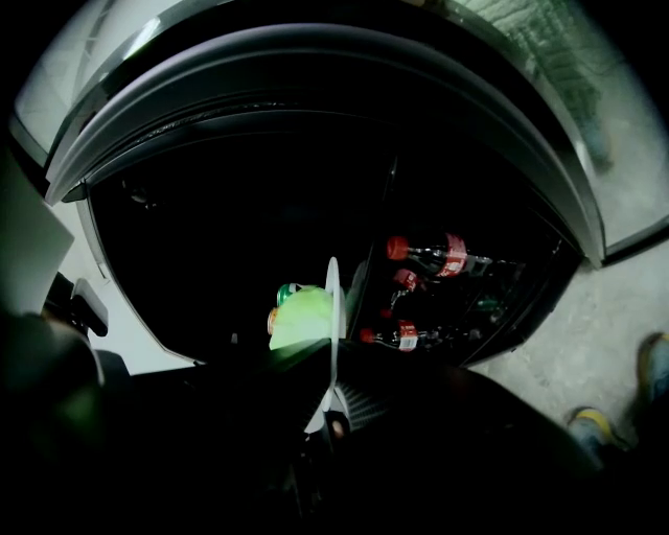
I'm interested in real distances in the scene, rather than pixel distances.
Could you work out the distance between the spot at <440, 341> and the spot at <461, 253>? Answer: 23.7 centimeters
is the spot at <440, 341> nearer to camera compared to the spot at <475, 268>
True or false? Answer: False
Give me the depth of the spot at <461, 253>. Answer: 17.1 centimeters
